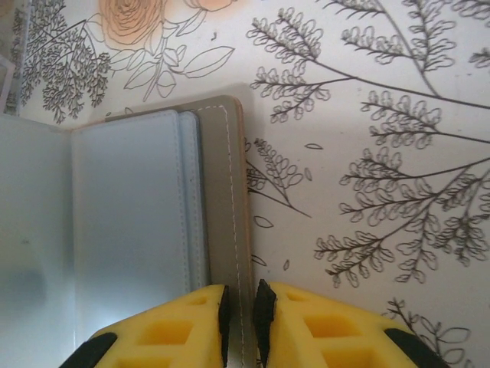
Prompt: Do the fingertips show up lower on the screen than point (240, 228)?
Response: Yes.

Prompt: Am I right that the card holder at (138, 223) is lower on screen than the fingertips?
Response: No.

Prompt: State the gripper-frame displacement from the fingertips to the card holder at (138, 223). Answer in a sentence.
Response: 37 mm to the left, 18 mm up and 15 mm forward to get there.

